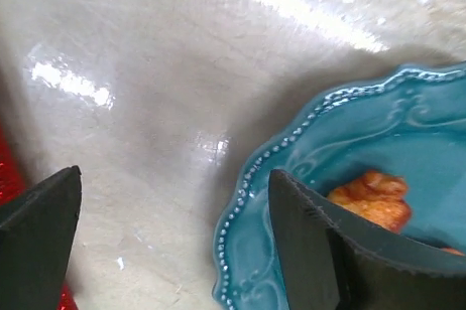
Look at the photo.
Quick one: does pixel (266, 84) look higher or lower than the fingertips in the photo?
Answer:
Higher.
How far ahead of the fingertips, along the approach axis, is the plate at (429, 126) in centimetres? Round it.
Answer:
4
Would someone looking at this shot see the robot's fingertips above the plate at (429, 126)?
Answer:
No.
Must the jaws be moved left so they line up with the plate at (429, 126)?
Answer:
No.
